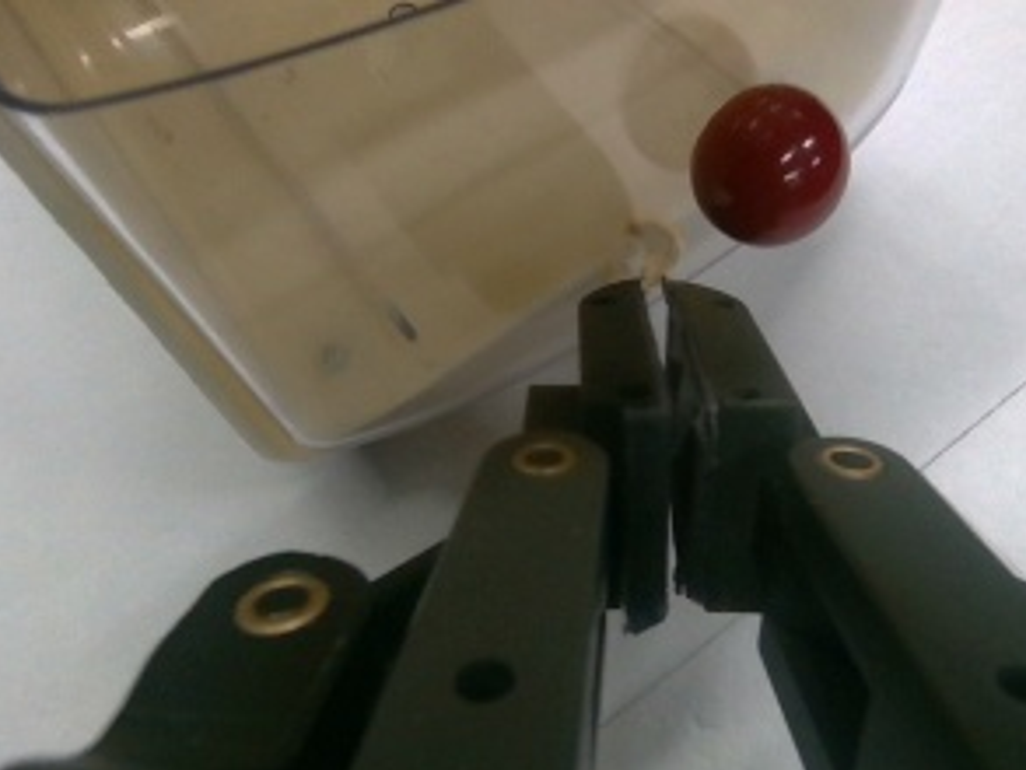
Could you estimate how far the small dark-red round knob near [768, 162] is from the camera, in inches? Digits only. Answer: 3.1
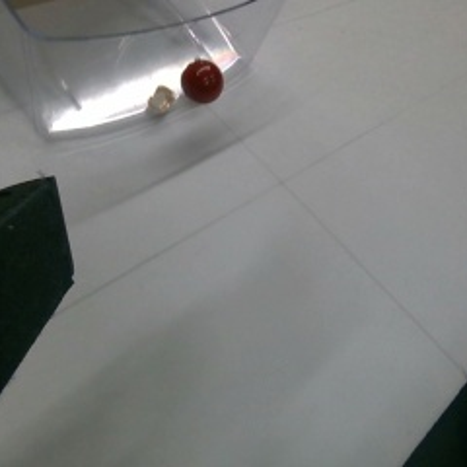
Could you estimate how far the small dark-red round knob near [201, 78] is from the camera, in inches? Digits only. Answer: 6.6
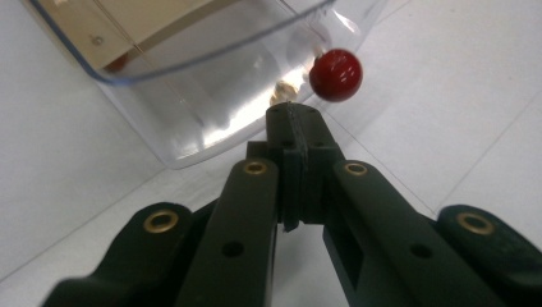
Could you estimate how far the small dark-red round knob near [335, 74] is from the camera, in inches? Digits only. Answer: 4.3
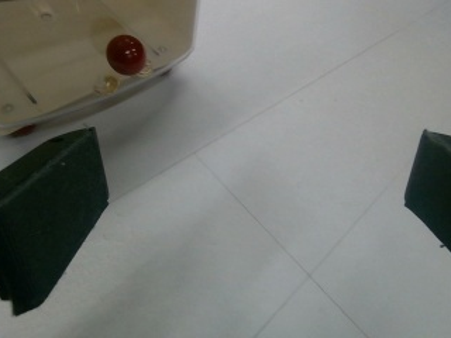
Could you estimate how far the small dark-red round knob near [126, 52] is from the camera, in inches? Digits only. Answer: 5.3
